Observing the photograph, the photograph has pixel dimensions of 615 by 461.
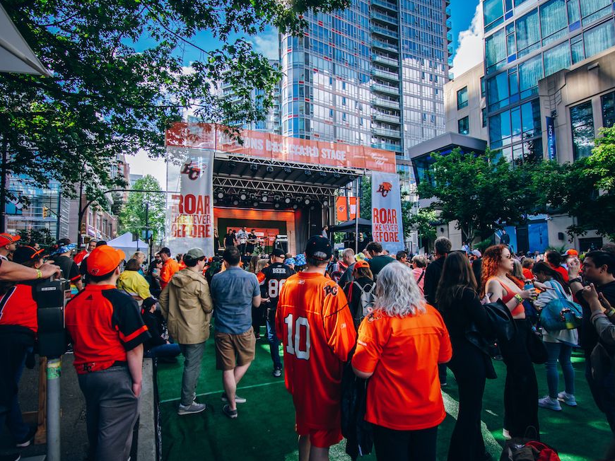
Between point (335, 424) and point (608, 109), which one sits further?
point (608, 109)

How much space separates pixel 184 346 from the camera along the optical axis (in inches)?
174

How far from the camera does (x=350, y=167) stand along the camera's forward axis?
15269 millimetres

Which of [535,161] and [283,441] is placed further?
[535,161]

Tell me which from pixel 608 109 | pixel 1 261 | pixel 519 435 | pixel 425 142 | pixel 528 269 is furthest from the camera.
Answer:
pixel 425 142

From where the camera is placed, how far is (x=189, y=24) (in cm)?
761

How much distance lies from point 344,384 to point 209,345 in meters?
5.88

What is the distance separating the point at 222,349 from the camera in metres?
4.32

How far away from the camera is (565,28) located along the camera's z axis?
2607 centimetres

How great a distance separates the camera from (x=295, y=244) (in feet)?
75.0

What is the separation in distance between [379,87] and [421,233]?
41065 millimetres

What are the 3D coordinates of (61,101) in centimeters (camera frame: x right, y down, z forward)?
(-601, -314, 835)

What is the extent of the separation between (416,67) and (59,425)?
75986 mm

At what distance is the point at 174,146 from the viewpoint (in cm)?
974

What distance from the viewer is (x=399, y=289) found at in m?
2.34

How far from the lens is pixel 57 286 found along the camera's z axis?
98.4 inches

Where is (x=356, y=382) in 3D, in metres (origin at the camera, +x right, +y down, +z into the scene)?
(0.35, 1.08, 2.47)

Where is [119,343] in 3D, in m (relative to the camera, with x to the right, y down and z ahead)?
(-1.47, 0.89, 2.66)

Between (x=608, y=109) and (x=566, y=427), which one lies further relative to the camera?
(x=608, y=109)

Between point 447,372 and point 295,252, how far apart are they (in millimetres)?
17169

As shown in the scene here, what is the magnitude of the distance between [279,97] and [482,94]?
3151 centimetres

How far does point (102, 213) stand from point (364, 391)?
59129 mm

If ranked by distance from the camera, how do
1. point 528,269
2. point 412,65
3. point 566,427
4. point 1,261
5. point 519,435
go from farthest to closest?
point 412,65 → point 528,269 → point 566,427 → point 519,435 → point 1,261
